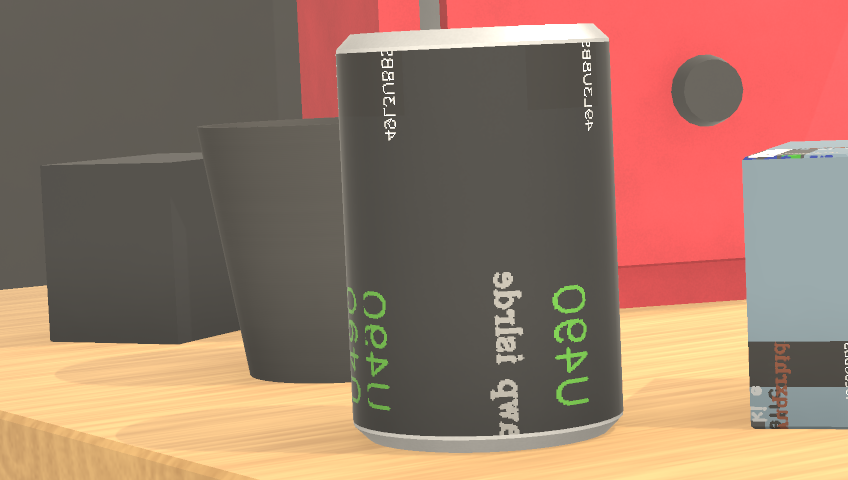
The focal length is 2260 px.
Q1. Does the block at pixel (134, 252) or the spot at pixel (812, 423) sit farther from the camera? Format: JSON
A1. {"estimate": "block at pixel (134, 252)"}

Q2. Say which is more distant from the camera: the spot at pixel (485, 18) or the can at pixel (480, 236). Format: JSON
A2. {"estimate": "spot at pixel (485, 18)"}

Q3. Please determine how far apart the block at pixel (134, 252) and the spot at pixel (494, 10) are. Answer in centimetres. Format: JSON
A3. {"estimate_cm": 16.6}

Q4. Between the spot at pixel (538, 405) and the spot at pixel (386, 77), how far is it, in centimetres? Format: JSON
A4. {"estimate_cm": 9.3}

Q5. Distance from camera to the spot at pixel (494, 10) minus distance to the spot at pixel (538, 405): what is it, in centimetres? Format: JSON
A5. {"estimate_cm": 28.5}

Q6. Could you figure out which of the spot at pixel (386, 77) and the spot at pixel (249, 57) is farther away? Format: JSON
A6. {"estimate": "spot at pixel (249, 57)"}

